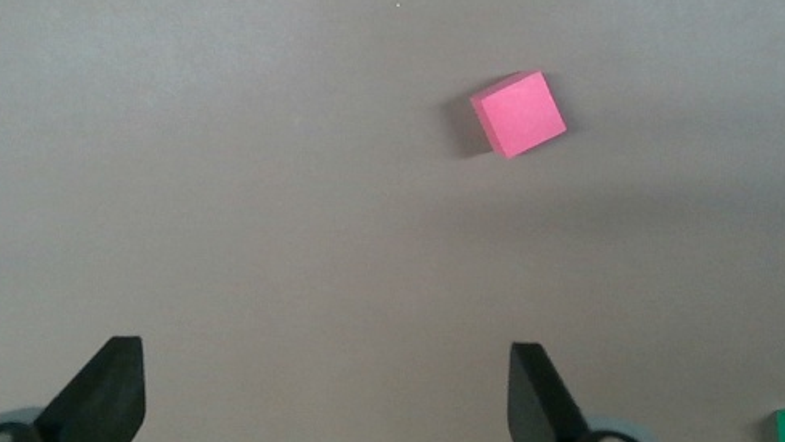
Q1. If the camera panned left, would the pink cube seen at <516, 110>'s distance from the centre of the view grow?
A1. Yes.

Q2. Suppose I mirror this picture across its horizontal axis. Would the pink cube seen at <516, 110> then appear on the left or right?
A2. Right.

